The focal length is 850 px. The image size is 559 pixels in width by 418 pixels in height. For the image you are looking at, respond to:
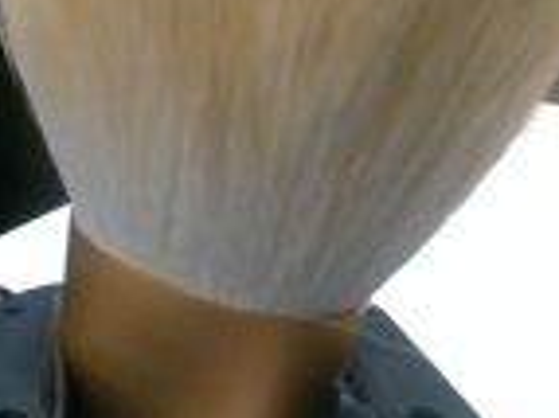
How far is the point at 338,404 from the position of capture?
0.282 feet

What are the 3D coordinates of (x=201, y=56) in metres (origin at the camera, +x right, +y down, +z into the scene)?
(-0.006, -0.011, 0.061)

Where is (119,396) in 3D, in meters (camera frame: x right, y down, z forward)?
(-0.016, 0.018, 0.081)

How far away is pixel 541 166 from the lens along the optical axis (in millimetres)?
474

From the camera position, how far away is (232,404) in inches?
3.13

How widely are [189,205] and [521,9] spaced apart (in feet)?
0.09

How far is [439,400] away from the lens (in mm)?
81

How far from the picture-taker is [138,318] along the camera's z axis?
2.99 inches

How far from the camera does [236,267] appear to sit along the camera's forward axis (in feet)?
0.23

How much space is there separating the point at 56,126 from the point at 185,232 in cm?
1.4

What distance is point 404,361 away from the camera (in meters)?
0.09

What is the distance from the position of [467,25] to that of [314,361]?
0.110ft

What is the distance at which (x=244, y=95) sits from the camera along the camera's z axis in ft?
0.20

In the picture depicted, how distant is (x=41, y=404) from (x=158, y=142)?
0.03m

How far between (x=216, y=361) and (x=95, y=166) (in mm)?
21

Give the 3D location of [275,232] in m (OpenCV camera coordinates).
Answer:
(-0.001, 0.002, 0.069)

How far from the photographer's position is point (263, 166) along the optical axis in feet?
0.21
